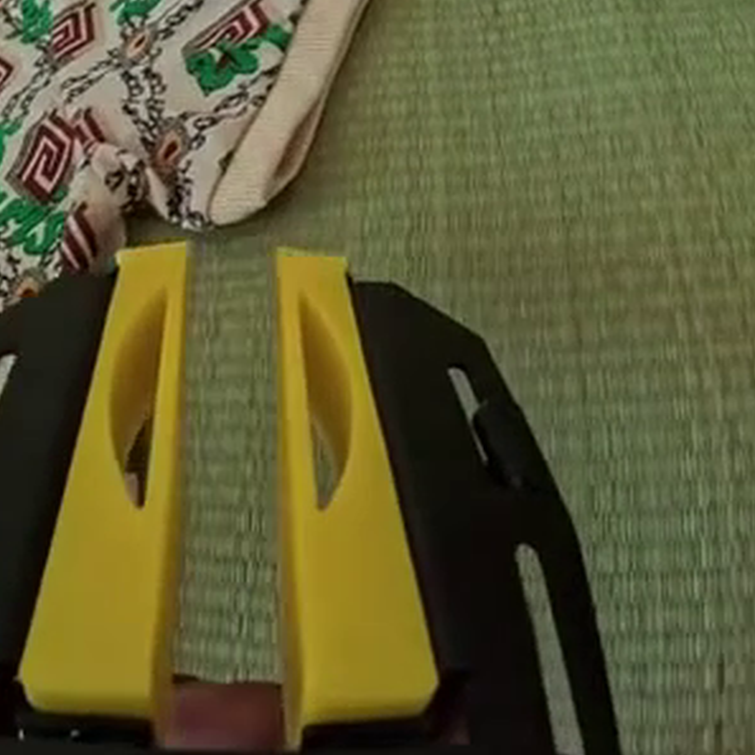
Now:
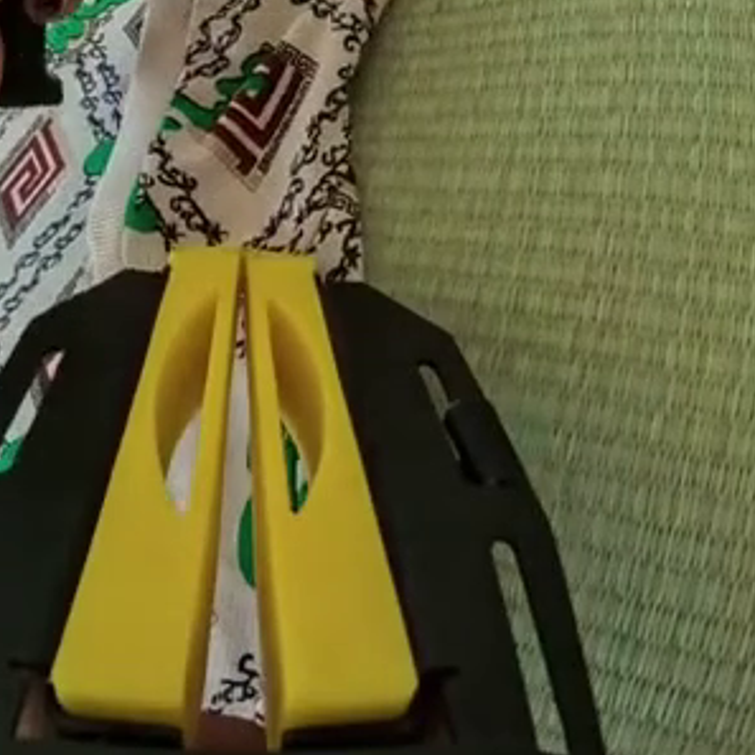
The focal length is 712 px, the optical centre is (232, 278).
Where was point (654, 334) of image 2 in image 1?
[312, 204]
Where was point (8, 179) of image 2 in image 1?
out of view
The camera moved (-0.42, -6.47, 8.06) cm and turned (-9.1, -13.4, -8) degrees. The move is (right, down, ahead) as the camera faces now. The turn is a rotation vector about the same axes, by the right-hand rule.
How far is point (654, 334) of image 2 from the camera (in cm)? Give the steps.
In image 1: (312, 204)
Lens distortion: too large to triangulate
Estimated depth ≈ 13.5 cm
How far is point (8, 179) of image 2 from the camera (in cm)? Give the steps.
In image 1: out of view, so can't triangulate
Estimated depth ≈ 28.7 cm
